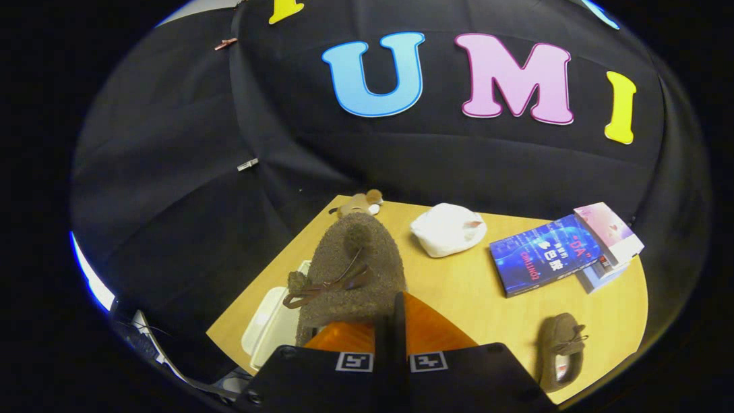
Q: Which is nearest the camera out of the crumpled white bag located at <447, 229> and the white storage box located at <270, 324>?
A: The white storage box
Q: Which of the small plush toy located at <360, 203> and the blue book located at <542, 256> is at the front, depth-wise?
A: The blue book
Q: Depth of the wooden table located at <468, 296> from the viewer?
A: 42.3 centimeters
